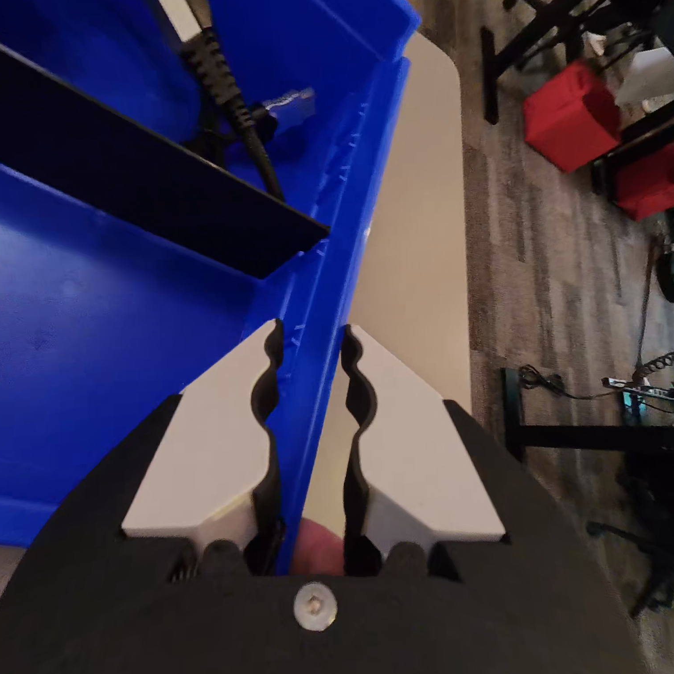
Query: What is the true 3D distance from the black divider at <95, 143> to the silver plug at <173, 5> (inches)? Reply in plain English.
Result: The distance from the black divider at <95, 143> to the silver plug at <173, 5> is 2.6in.
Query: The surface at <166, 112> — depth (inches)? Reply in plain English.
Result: The z-distance from the camera to the surface at <166, 112> is 8.8in.
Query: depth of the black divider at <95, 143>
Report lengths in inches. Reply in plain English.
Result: Measured from the camera, the black divider at <95, 143> is 5.8in away.
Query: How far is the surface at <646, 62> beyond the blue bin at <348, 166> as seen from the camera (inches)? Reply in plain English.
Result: The depth of the surface at <646, 62> exceeds that of the blue bin at <348, 166> by 90.9in.
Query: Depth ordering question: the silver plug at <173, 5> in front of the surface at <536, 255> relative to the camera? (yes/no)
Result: Yes.
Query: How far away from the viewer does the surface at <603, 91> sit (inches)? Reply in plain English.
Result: The image puts the surface at <603, 91> at a depth of 80.8in.
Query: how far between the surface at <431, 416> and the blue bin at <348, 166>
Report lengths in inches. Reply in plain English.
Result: Measured point to point, the surface at <431, 416> and the blue bin at <348, 166> are 5.8in apart.
